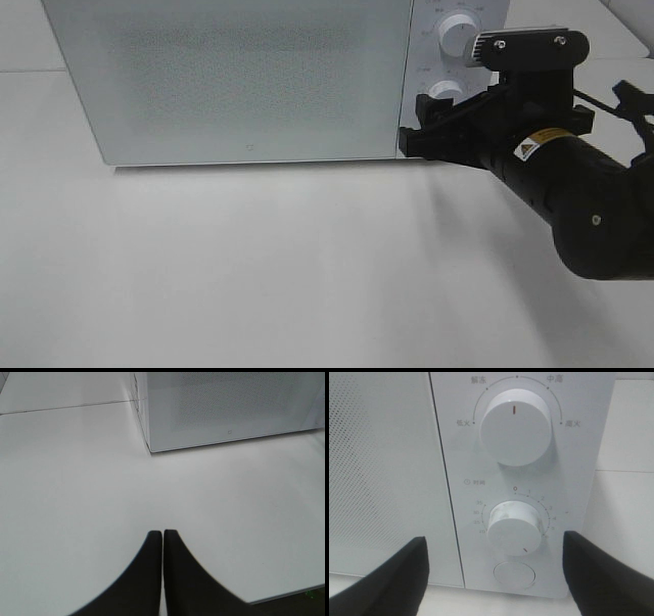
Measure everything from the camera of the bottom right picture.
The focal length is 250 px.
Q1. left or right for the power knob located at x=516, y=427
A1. Right.

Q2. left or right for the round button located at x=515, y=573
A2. Right.

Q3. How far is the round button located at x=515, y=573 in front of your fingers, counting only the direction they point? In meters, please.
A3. ~0.077 m.

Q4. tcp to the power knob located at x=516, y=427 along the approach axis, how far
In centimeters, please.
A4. ~2.6 cm.

